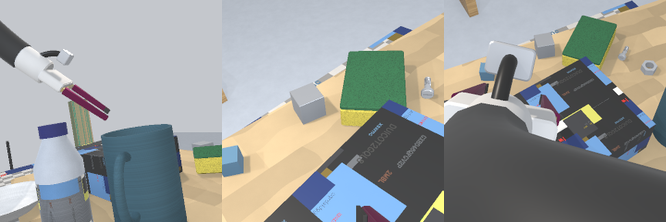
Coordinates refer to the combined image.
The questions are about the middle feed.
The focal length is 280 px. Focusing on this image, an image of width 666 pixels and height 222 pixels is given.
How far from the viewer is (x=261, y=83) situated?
5.557 feet

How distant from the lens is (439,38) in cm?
48.1

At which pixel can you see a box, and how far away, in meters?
[422, 197], 0.214 meters

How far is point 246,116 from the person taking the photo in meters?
1.505

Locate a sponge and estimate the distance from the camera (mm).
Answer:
(371, 84), 361 mm

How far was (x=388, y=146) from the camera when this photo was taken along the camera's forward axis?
0.247 m

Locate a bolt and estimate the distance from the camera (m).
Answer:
[427,89], 0.377 m

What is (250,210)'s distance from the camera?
28.7cm

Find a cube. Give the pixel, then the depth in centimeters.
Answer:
[230, 161], 30.4 centimeters

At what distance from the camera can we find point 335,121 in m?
0.369

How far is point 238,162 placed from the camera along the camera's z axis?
30.7 cm
